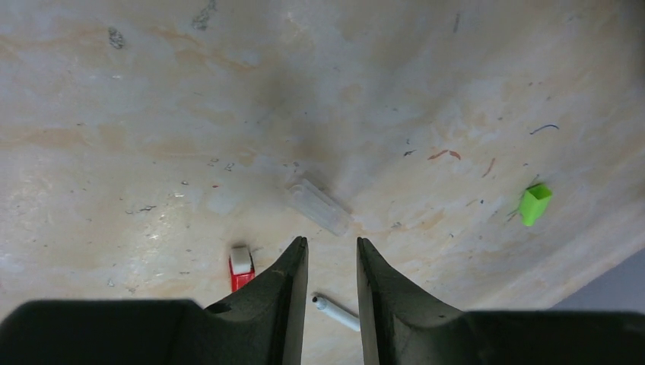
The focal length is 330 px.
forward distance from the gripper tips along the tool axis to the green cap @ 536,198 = 6.6 cm
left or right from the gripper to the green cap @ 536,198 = right
